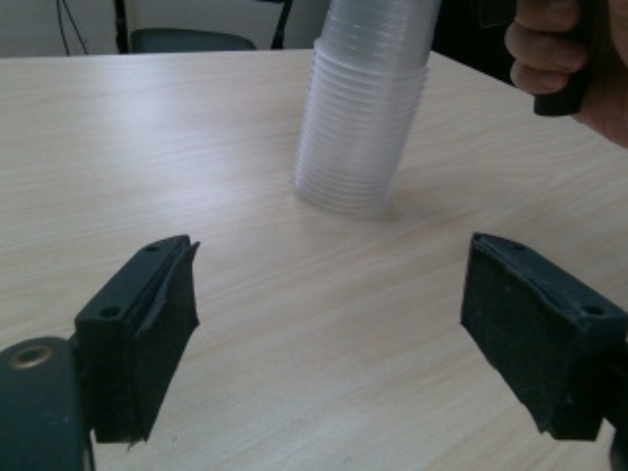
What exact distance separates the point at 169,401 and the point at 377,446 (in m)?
0.086

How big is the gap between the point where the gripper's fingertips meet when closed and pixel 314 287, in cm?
12.2

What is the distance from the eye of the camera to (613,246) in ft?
1.041

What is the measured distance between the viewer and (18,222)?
232 mm

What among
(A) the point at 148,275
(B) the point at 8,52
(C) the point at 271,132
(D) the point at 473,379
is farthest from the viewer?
(B) the point at 8,52

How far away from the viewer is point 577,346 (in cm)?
6.9

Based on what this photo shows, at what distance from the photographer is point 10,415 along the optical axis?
0.052 metres

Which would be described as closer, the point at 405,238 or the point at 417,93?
the point at 417,93

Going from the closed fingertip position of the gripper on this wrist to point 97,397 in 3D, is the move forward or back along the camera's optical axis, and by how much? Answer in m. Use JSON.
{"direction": "back", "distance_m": 0.045}

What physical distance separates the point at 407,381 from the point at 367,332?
30mm

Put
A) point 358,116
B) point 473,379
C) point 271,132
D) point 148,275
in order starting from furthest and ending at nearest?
point 271,132, point 358,116, point 473,379, point 148,275

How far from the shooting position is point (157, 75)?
0.431 metres

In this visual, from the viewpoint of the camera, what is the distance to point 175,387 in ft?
0.575

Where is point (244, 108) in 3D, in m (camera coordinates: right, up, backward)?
(-0.067, 0.121, -0.402)

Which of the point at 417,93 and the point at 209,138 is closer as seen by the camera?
the point at 417,93

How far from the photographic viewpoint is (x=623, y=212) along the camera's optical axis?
36.0cm

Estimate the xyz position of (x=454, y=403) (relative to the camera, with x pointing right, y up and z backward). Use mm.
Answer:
(62, -75, -194)

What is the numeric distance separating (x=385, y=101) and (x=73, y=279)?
19.2 centimetres

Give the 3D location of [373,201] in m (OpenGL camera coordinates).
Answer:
(0.039, 0.023, -0.287)

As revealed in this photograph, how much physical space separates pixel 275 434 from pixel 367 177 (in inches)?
6.43

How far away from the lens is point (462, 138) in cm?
42.8

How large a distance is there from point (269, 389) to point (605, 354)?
0.138 m

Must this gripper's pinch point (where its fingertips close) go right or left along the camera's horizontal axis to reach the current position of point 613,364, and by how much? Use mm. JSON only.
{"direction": "right", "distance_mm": 45}

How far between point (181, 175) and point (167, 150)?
0.123 ft

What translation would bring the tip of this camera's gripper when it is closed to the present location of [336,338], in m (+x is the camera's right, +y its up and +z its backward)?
(0.008, -0.043, -0.096)

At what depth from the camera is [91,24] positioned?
1269mm

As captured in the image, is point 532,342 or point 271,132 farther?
point 271,132
